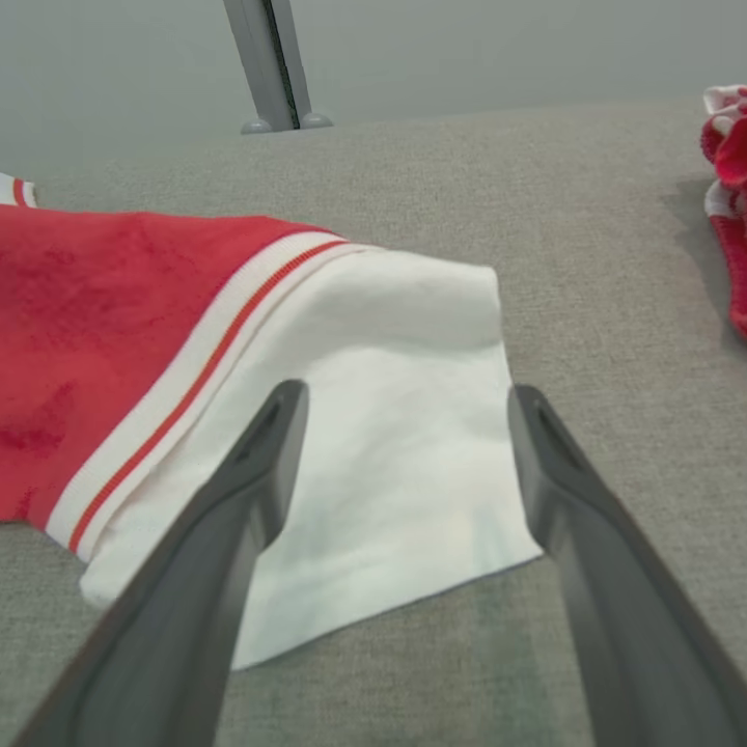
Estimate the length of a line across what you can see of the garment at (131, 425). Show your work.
Actual size ≈ 10.9 cm
Endpoints: (95, 600), (175, 216)
Size in the image = √((175 - 95)² + (600 - 216)²) = 392 px
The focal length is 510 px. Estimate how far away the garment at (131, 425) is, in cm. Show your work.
Distance from the camera = focal length · actual size / size in the image = 510 · 10.9 / 392 = 14.2 cm
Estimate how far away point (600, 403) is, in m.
0.168
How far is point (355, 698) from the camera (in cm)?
12.2
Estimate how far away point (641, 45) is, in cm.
52.7
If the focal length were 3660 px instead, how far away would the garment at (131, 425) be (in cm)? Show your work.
Distance from the camera = focal length · actual size / size in the image = 3660 · 10.9 / 392 = 101.8 cm
